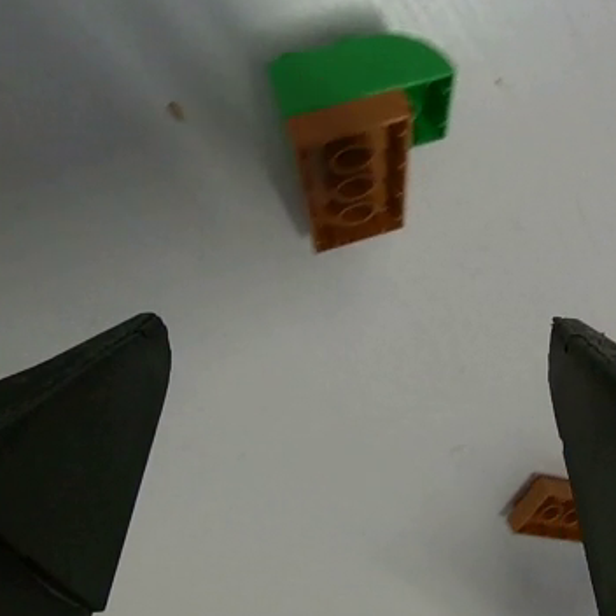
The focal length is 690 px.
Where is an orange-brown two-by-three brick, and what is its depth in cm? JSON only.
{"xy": [352, 144], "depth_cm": 17.9}
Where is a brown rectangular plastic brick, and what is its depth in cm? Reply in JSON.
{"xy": [543, 511], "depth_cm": 34.4}
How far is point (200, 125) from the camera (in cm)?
20.3
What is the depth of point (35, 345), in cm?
22.8
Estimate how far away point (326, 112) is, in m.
0.17
